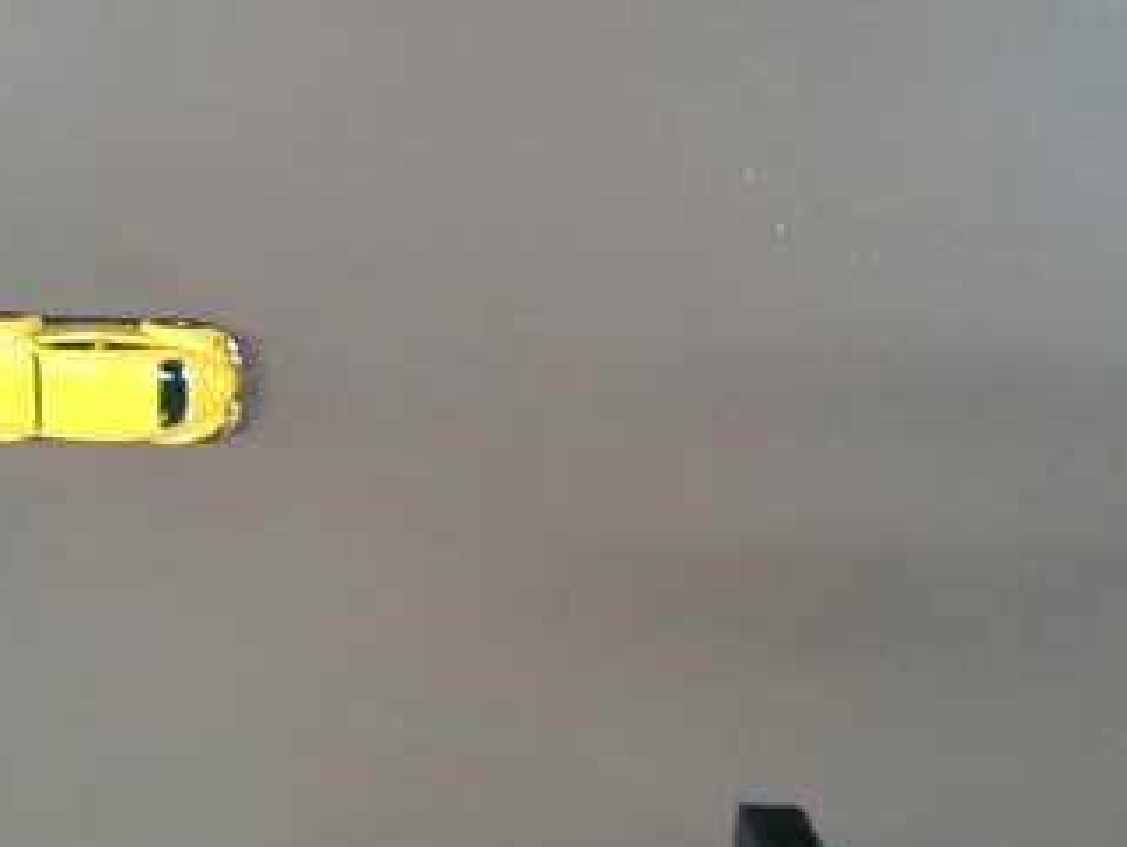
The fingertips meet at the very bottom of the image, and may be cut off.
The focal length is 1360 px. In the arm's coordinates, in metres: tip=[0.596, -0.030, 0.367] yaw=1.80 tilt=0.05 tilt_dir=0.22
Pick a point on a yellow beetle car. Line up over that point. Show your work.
Yellow beetle car: pixel (29, 372)
Going straight down, the gripper lands at: (402, 339)
Offset right in the image ≈ -0.136 m
Offset up in the image ≈ -0.005 m
Image right, in the arm's axes = (cos(yaw), sin(yaw)) = (cos(1.80), sin(1.80)) = (-0.227, 0.974)
Image up, in the arm's axes = (-sin(yaw), cos(yaw)) = (-0.974, -0.227)
Move = offset right · image right + offset up · image up = -0.136 · (-0.227, 0.974) + (-0.005) · (-0.974, -0.227) = (0.036, -0.131) m
New position = tip + move = (0.596, -0.030) + (0.036, -0.131) = (0.632, -0.161) m
Length of the move = √(0.036² + (-0.131)²) = 0.136 m
Already lined up (within 0.02 m)? 0.136 ≥ 0.02, so no
